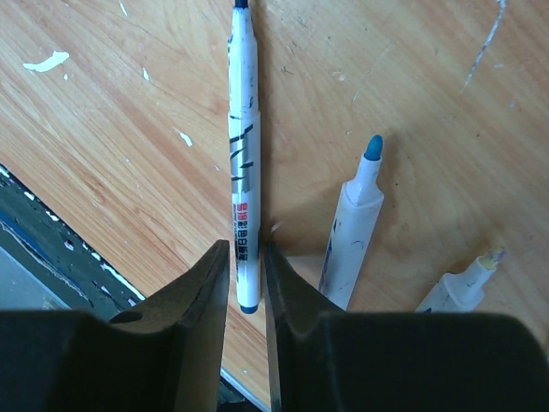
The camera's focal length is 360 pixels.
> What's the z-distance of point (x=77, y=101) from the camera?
152 mm
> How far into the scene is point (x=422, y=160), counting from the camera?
100 mm
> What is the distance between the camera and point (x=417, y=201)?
108 mm
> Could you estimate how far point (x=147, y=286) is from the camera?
226 mm
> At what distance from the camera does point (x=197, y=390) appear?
89 mm
